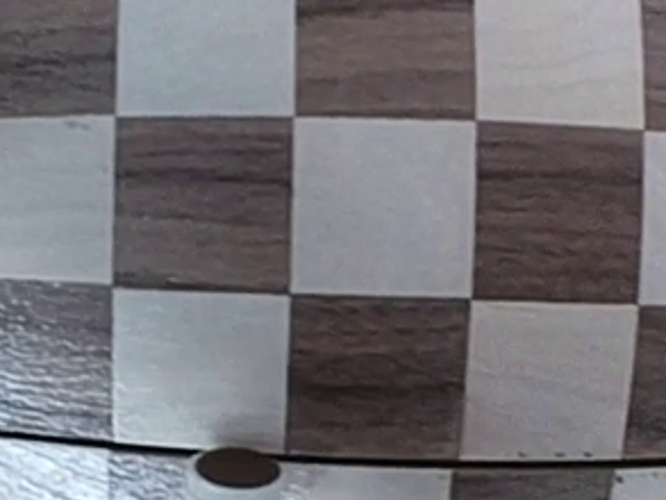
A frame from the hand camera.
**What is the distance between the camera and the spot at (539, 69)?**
127mm

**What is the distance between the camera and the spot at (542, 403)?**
131mm

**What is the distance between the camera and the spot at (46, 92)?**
127mm

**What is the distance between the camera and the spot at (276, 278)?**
129mm

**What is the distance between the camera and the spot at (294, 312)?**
129mm

